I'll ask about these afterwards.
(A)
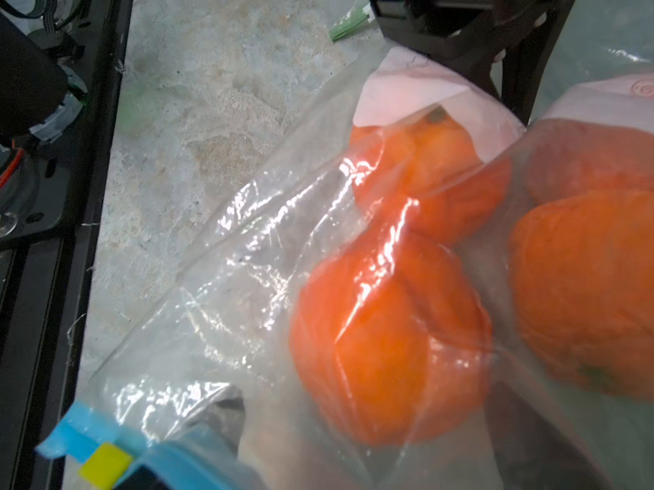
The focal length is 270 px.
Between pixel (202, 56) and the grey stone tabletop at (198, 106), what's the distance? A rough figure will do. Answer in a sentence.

The straight-line distance between pixel (202, 56) and the grey stone tabletop at (198, 106) is 5 cm.

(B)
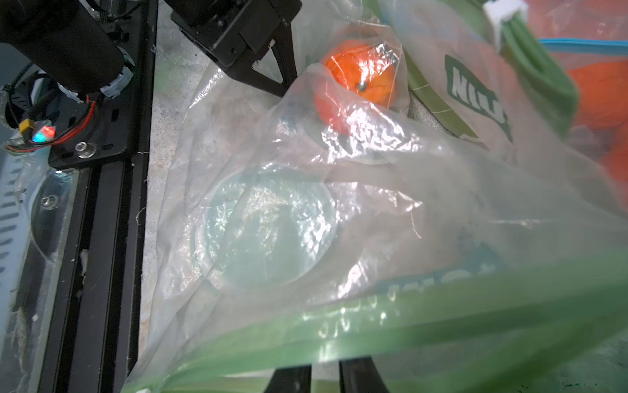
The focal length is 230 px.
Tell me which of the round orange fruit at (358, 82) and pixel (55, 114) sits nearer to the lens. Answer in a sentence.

Of the two, the round orange fruit at (358, 82) and pixel (55, 114), the one nearest the camera is the round orange fruit at (358, 82).

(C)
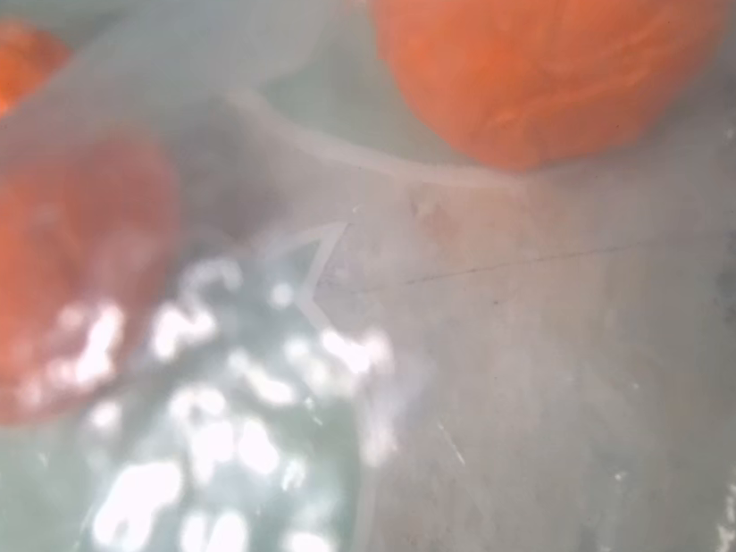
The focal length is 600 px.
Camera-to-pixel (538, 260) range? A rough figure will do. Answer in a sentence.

Judging by eye, pixel (538, 260) is 13 cm from the camera.

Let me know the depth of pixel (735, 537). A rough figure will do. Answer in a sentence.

From the viewpoint of this photo, pixel (735, 537) is 11 cm away.

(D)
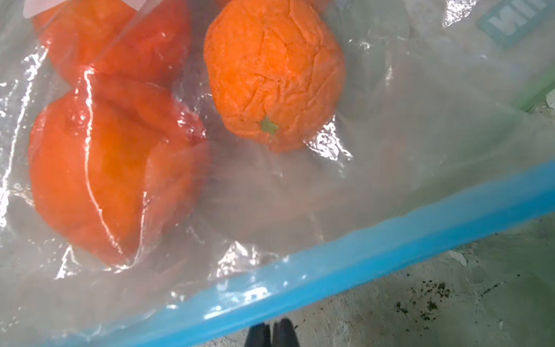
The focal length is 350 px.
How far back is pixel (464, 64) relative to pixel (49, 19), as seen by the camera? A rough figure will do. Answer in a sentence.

Subtracting the depth of pixel (49, 19) from that of pixel (464, 64) gives 8 cm.

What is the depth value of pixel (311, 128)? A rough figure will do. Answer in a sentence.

Pixel (311, 128) lies at roughly 16 cm from the camera.

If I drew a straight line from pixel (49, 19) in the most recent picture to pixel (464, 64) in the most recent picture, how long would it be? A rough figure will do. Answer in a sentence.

Pixel (49, 19) in the most recent picture and pixel (464, 64) in the most recent picture sit about 22 cm from each other.

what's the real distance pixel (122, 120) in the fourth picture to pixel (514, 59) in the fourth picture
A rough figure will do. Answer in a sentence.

The straight-line distance between pixel (122, 120) in the fourth picture and pixel (514, 59) in the fourth picture is 23 cm.

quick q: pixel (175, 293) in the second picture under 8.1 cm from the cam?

No

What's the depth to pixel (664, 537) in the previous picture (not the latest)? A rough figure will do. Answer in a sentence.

Relative to the camera, pixel (664, 537) in the previous picture (not the latest) sits at a depth of 11 cm.

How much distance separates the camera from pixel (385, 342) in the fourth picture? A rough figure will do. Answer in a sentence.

In camera coordinates, pixel (385, 342) in the fourth picture has a depth of 17 cm.

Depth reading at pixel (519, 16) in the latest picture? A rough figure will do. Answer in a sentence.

Looking through the camera, pixel (519, 16) in the latest picture is about 23 cm away.

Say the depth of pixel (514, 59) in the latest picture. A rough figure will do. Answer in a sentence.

From where the picture was taken, pixel (514, 59) in the latest picture is about 22 cm away.

